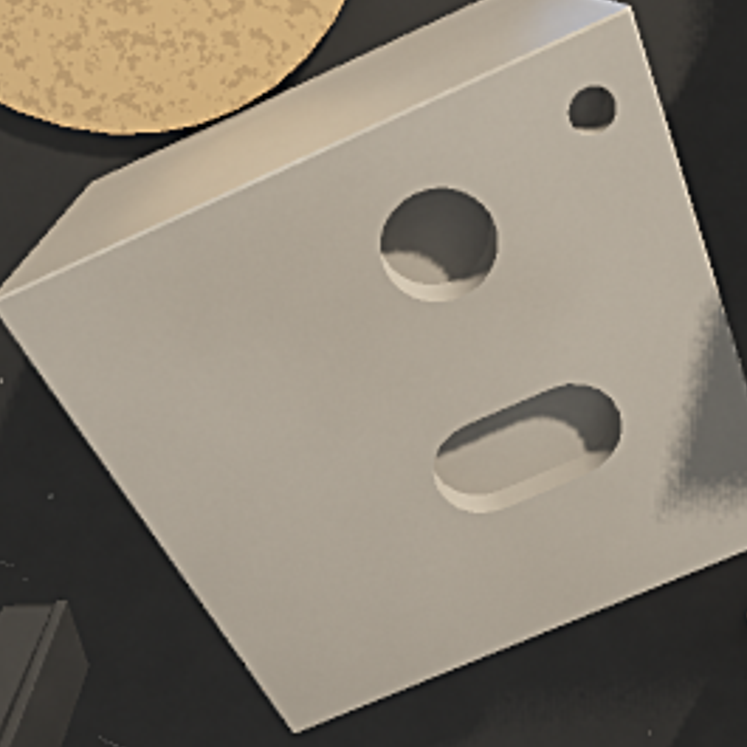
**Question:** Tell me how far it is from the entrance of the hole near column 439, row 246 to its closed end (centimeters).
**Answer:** 0.8 centimeters

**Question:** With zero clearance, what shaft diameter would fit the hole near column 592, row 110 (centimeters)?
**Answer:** 0.7 centimeters

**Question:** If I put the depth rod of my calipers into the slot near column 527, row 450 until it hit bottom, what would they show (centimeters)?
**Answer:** 0.6 centimeters

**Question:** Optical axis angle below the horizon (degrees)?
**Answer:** 64 deg

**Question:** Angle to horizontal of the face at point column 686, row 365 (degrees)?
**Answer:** 0 deg

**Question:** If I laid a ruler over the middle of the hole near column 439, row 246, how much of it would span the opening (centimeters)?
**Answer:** 1.8 centimeters

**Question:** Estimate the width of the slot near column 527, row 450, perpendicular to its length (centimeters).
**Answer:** 1.9 centimeters

